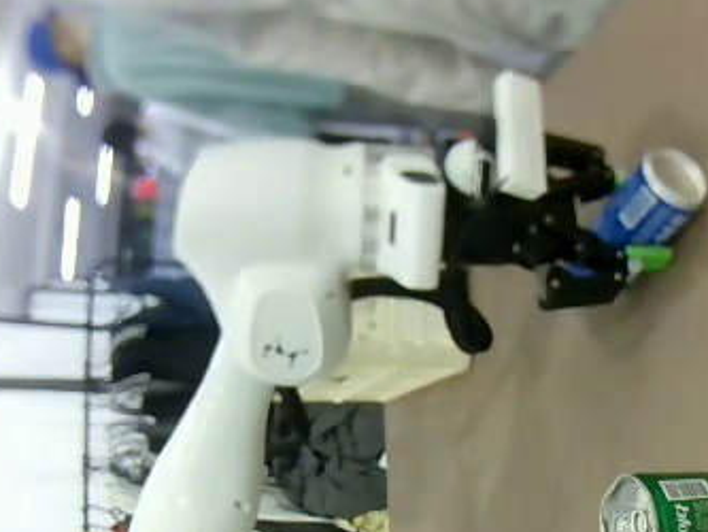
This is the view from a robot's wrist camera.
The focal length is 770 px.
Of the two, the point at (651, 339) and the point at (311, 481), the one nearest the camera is the point at (651, 339).
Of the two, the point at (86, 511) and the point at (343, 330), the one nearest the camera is the point at (343, 330).
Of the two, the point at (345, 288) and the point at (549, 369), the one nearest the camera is the point at (345, 288).
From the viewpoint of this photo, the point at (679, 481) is 345 millimetres away.
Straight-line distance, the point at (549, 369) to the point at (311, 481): 1268 millimetres.
